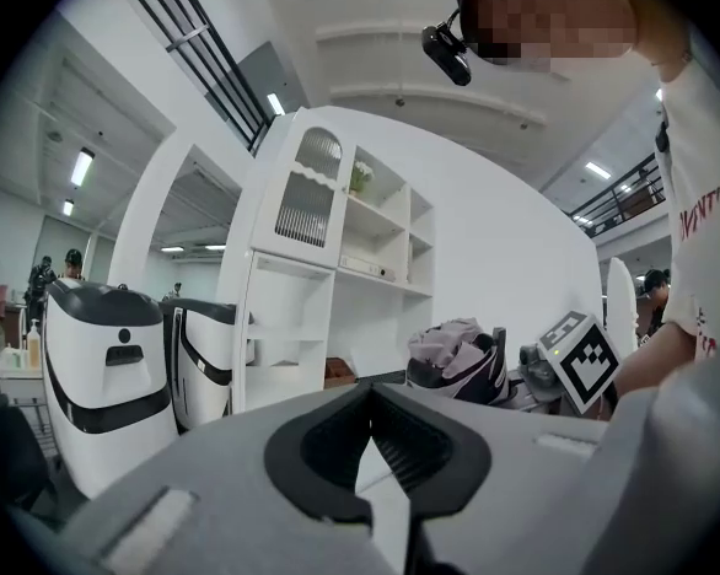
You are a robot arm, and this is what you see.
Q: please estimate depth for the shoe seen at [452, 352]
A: 16.4 cm
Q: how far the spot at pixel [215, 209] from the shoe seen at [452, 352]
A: 350.4 cm
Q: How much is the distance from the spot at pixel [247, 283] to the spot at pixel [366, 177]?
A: 75.6 cm
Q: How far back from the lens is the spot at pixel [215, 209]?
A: 240.0 cm
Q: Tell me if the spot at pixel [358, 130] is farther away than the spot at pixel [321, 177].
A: Yep
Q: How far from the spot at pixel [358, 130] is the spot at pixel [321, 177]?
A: 159.5 cm
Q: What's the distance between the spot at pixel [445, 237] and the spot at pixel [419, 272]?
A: 33.3 cm
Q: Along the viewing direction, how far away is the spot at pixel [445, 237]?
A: 120.9 cm
